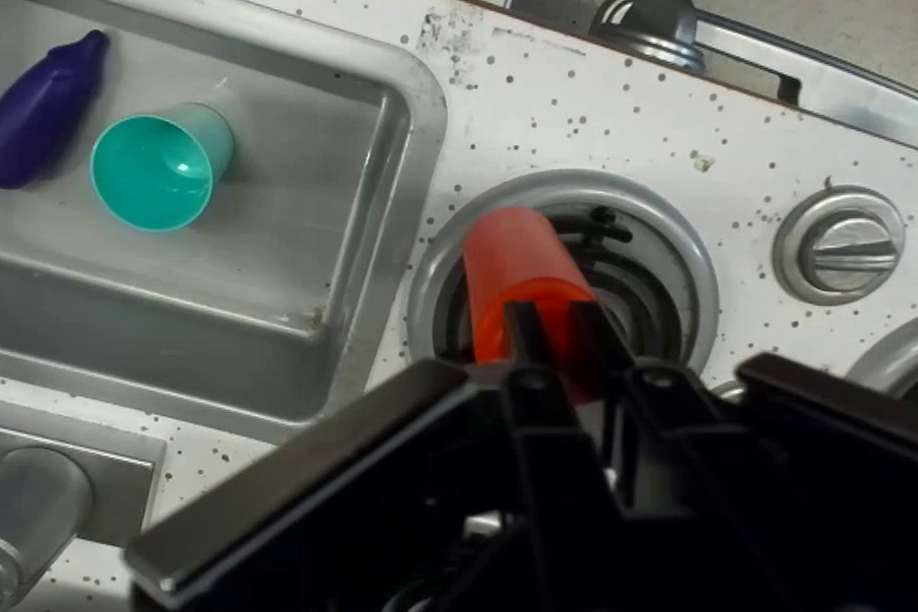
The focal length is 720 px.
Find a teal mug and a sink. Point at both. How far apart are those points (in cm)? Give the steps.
Teal mug: at (159, 170), depth ≈ 32.7 cm
Sink: at (277, 210), depth ≈ 36.6 cm
Difference in the image plane ≈ 4.7 cm
Depth difference = 36.6 - 32.7 = 3.9 cm
Distance = √(difference in the image plane² + depth difference²) = √(4.7² + 3.9²) = 6.1 cm
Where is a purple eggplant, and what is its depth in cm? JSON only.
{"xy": [36, 121], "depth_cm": 33.5}
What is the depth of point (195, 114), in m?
0.325
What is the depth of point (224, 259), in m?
0.375
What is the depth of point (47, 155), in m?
0.350
